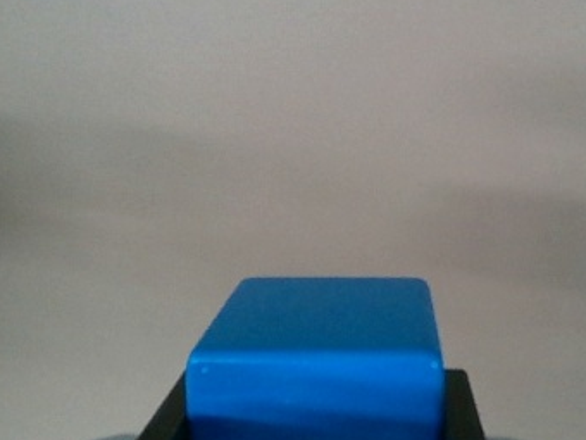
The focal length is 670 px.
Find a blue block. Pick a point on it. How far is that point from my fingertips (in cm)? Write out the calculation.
Where the fingertips would meet: pixel (329, 406), depth: about 16.4 cm
Blue block: pixel (317, 375), depth: about 12.8 cm
Ahead = object depth - fingertip depth = 12.8 - 16.4 = -3.6 cm
Right of the fingertips: about 0.0 cm
Down from the fingertips: about -1.9 cm
Total distance = sqrt(ahead^2 + right^2 + down^2) = sqrt((-3.6)^2 + 0.0^2 + (-1.9)^2) = 4.1 cm
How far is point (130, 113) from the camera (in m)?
0.417
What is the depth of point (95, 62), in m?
0.410
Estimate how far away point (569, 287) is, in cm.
41.0
